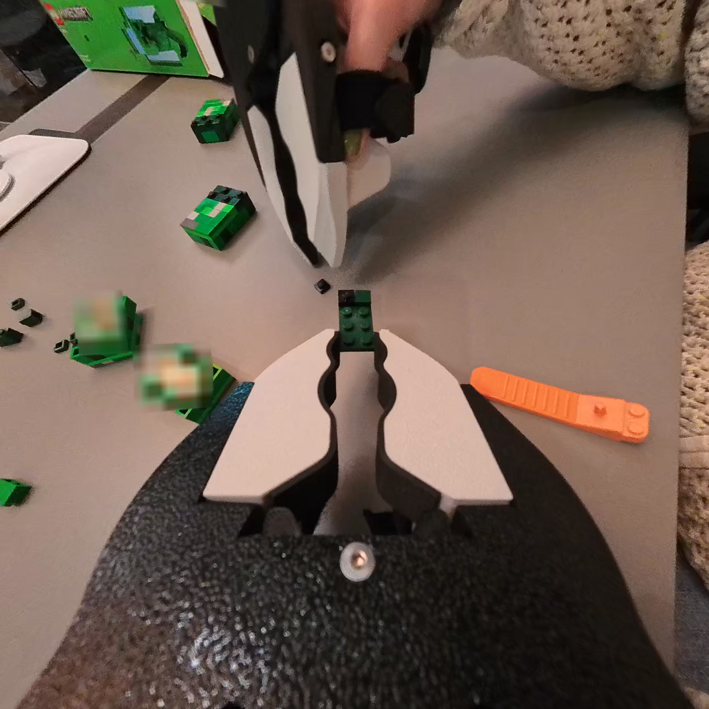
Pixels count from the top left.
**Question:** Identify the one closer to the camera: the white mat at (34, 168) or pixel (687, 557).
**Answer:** Pixel (687, 557).

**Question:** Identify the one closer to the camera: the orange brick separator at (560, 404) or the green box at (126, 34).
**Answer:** The orange brick separator.

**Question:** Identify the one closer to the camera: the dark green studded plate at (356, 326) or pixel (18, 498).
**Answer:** The dark green studded plate at (356, 326).

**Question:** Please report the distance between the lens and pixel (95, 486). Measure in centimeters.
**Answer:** 16.4 cm.

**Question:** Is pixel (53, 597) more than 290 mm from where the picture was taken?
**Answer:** No.

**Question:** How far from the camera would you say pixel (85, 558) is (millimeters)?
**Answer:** 149 mm.

